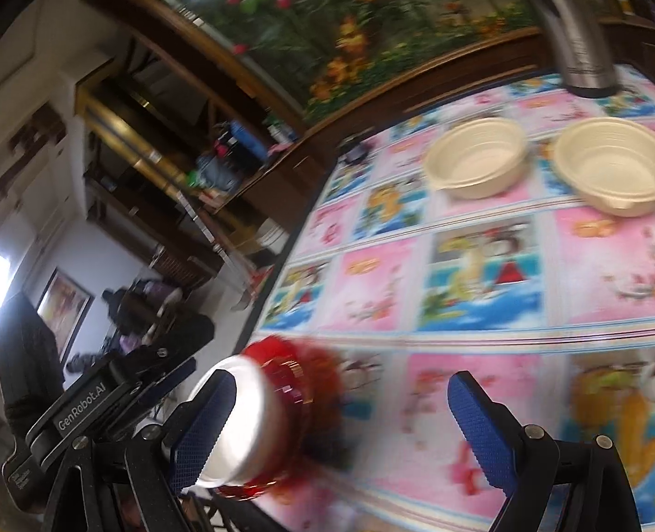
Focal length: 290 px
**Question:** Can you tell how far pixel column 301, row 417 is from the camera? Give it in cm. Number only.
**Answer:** 24.7

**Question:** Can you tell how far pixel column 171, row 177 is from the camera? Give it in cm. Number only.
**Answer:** 201.9

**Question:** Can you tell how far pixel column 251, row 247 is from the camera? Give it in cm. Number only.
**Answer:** 247.3

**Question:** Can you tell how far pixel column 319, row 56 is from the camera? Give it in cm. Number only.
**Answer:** 112.7

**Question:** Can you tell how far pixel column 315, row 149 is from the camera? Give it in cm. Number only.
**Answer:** 153.7

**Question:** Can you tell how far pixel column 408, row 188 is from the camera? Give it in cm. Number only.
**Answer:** 42.3

